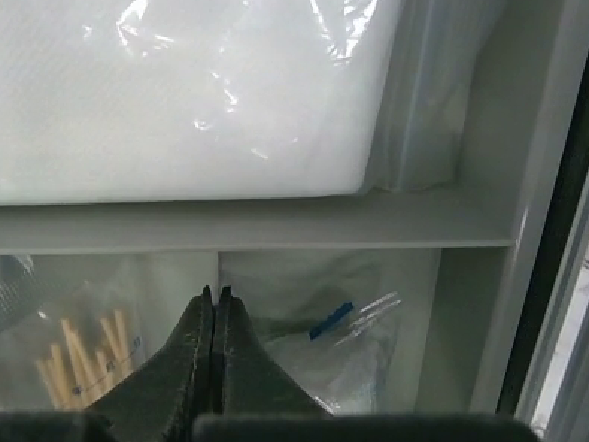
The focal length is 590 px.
Is distance camera to the white bag at <134, 35> smaller than 0.2 m?
Answer: yes
What distance is the point at <164, 159> from the camera at?
Answer: about 0.127 m
i need the depth for the point at <310, 111>
Answer: about 0.125 m
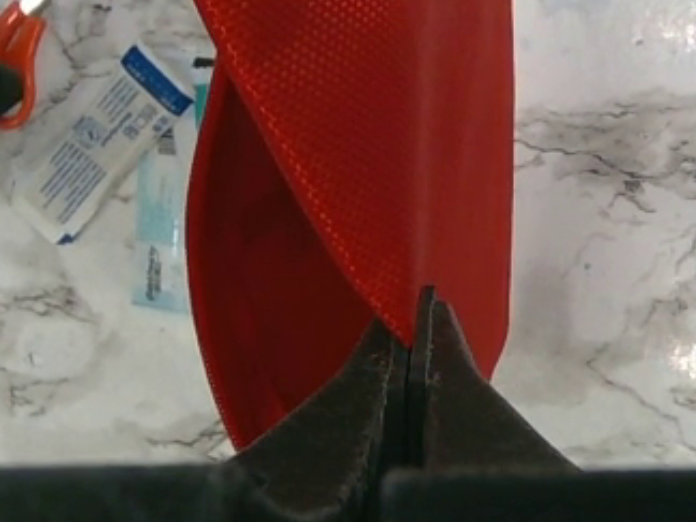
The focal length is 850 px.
Is distance camera to the point at <254, 458> smaller than 0.06 m?
Answer: no
What distance is the point at <121, 344> from the camera at?
Answer: about 0.348 m
i need the depth for the point at <280, 276>
Answer: about 0.166 m
